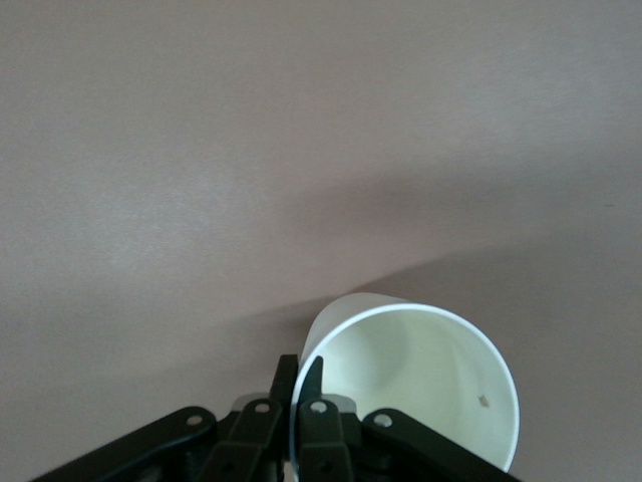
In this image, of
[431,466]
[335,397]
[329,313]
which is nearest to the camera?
[431,466]

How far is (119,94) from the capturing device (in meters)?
0.207

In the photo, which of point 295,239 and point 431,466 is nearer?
point 431,466

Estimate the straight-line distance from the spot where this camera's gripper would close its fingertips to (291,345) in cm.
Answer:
5.9

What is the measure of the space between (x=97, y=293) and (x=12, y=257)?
0.165 feet

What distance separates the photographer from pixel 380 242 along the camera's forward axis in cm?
21.8

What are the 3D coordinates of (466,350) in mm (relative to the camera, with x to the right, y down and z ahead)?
(59, 43, 160)

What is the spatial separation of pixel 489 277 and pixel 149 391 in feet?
0.674

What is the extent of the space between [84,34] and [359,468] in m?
0.241

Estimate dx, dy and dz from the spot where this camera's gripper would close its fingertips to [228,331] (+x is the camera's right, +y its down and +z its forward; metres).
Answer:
(-0.044, -0.013, 0.056)

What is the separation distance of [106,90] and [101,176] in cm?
4.6

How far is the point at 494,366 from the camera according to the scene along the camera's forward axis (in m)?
0.143

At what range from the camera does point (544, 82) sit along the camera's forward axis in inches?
8.38

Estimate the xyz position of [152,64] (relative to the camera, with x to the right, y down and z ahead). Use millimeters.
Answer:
(-92, -97, 206)

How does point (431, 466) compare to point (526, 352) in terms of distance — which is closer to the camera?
point (431, 466)

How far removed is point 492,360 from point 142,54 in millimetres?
224

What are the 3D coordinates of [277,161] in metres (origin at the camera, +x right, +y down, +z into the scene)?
(-0.026, -0.046, 0.213)

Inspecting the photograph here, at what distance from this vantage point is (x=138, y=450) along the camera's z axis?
0.099 m

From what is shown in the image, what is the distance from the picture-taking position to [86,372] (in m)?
0.221

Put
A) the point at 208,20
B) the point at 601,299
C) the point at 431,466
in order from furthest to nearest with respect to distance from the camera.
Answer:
the point at 601,299
the point at 208,20
the point at 431,466

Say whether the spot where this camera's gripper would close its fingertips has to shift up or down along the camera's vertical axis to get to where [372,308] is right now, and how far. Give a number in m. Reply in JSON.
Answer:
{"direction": "up", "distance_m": 0.041}

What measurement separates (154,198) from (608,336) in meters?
0.273

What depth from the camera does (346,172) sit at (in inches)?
8.44

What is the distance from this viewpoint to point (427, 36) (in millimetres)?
209

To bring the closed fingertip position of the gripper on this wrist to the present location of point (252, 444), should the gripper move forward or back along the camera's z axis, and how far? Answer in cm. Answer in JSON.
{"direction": "back", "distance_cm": 6.8}

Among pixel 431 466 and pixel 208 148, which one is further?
pixel 208 148

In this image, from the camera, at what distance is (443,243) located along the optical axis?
8.64 inches
